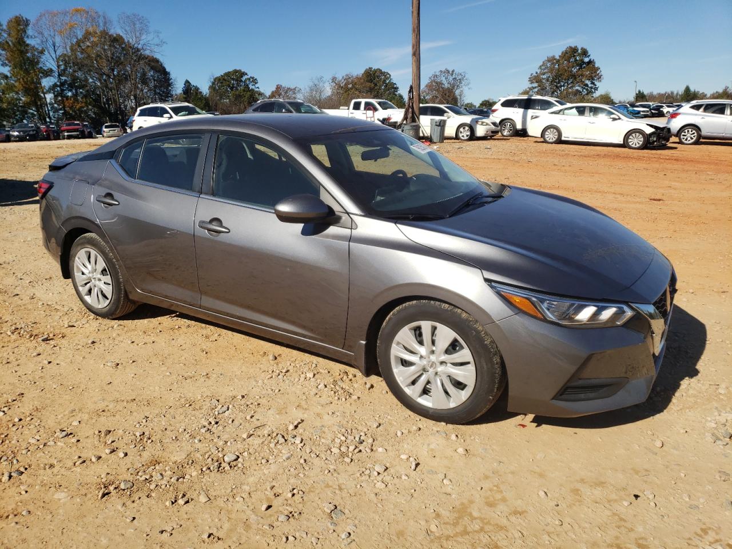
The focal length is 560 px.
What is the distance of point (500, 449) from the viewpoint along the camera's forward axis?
3.08m

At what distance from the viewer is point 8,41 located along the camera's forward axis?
2322 inches

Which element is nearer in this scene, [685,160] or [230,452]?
[230,452]

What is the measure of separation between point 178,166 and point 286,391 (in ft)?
6.25

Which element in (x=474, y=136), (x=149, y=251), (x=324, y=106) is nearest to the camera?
(x=149, y=251)

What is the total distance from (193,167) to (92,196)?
1084 millimetres

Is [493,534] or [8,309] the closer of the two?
[493,534]

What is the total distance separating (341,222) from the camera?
3.46m

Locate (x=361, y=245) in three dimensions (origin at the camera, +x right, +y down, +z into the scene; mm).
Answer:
(-29, -175, 3355)

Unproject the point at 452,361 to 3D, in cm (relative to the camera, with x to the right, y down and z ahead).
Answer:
(48, 48, 311)

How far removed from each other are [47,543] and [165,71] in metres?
73.8

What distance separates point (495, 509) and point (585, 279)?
1.27 metres

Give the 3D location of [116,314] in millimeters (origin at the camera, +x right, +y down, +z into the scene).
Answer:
(-2098, 335, 4750)

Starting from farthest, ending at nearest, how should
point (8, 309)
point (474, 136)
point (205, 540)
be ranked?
point (474, 136) > point (8, 309) > point (205, 540)

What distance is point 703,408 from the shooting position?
11.1ft

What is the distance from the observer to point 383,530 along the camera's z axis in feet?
8.26

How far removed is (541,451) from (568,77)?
73956 mm

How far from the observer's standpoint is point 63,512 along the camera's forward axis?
105 inches

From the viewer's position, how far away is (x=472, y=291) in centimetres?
298

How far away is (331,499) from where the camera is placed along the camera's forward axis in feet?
8.92

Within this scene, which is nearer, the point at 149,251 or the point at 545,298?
the point at 545,298

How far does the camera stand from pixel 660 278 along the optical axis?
3.38 metres

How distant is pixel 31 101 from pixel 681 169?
6713cm
